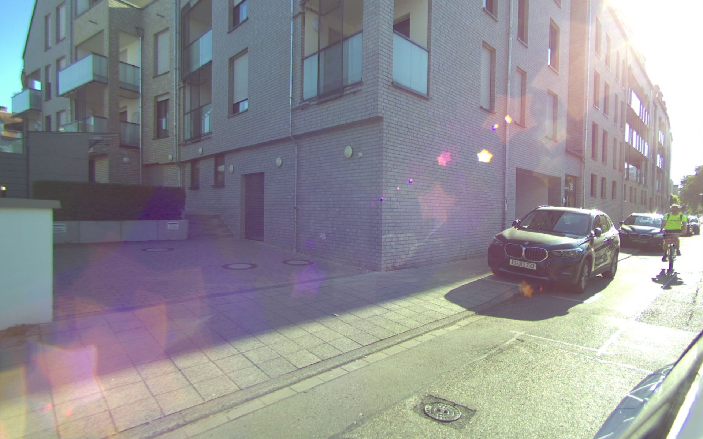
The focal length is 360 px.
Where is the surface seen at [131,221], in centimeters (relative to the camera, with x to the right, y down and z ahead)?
(-645, 19, 1087)

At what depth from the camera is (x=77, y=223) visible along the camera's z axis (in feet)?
32.7

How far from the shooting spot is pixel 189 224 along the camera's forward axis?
1259cm

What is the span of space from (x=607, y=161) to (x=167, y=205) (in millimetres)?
24888

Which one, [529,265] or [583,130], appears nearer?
[529,265]

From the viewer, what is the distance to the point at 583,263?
662 cm

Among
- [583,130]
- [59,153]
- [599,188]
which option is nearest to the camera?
[59,153]

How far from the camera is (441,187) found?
963 cm

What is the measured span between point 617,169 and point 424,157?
2348 centimetres

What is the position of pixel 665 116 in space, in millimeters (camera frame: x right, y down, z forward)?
(38498, -11444, 43877)

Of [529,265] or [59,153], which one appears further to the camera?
[59,153]

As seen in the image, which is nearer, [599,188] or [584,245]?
[584,245]

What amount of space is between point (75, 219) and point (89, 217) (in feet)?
1.04

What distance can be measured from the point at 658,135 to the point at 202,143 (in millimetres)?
47708

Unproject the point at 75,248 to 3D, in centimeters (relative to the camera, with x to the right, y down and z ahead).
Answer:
(-661, 78, 888)

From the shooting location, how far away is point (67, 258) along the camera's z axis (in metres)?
7.49

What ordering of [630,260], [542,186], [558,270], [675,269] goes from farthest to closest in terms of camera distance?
[542,186] → [630,260] → [675,269] → [558,270]

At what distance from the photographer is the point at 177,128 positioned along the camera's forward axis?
16.2 m

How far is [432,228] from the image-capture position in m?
9.38

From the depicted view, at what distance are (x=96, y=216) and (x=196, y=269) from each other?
18.4 feet

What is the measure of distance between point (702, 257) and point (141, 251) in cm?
1839

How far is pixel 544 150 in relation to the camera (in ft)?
49.7

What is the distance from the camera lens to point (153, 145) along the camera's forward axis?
1750 centimetres
